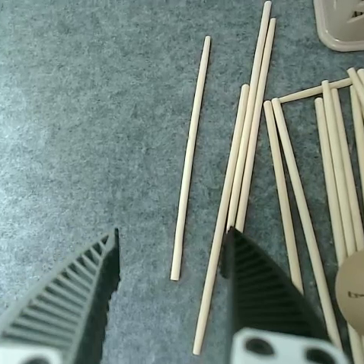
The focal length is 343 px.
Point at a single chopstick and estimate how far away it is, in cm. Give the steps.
Position in the image: (190, 160)
Opposite edges: (173, 280), (206, 37)
Apparent size = sqrt((206 - 173)^2 + (280 - 37)^2) = 245 px
True size: about 19.3 cm
Depth = focal length * true size / apparent size = 343 * 19.3 / 245 = 27.0 cm
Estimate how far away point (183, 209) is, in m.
0.245
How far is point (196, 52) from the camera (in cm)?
28.1
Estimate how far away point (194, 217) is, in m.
0.245
